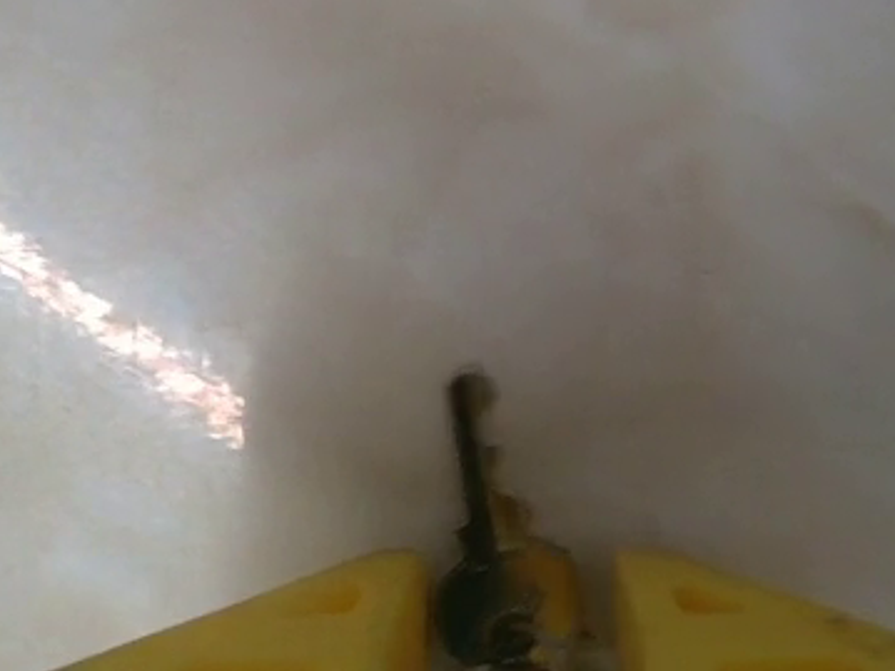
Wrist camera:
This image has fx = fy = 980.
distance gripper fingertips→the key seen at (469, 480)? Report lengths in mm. 13 mm.
